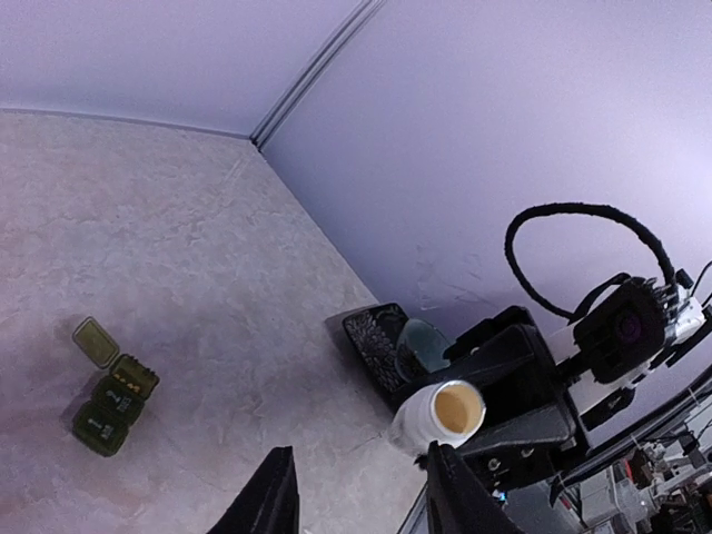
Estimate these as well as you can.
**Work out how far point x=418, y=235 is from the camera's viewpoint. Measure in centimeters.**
76.2 centimetres

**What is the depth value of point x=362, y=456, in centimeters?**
43.2 centimetres

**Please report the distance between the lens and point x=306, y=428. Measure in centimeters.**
40.7 centimetres

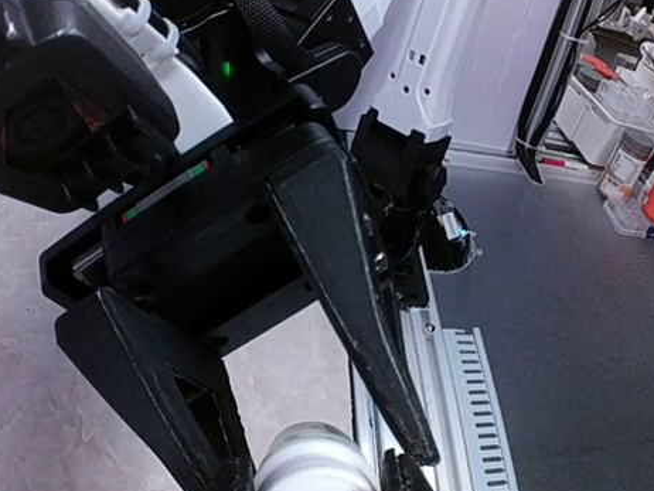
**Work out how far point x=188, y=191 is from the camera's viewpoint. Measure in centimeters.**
12.7 centimetres

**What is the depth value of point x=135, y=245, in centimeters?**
12.5 centimetres

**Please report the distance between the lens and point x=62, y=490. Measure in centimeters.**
29.9 centimetres

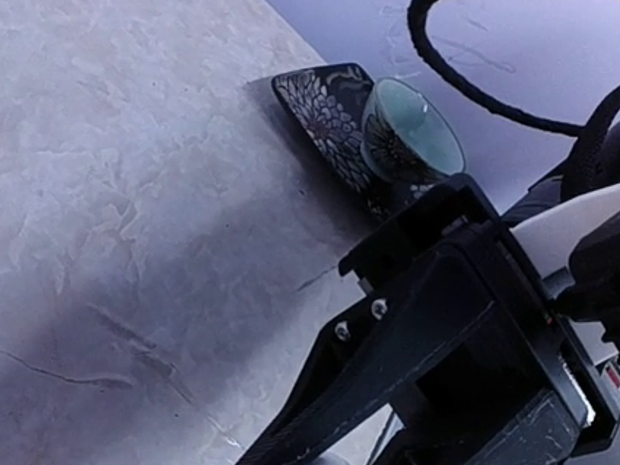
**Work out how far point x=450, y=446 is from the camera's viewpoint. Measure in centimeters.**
12.8 centimetres

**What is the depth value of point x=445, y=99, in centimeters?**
63.6 centimetres

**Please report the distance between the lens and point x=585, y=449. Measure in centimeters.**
14.0 centimetres

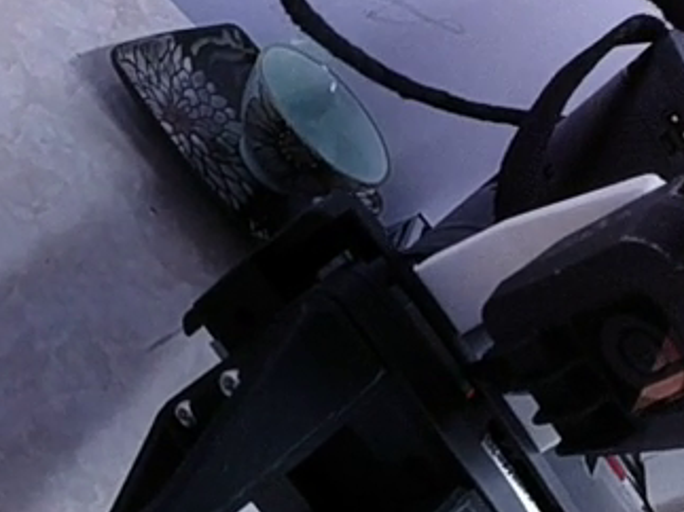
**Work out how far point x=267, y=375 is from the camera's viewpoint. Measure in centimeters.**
13.4 centimetres

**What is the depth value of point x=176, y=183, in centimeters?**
44.7 centimetres

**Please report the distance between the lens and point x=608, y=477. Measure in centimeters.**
73.9 centimetres

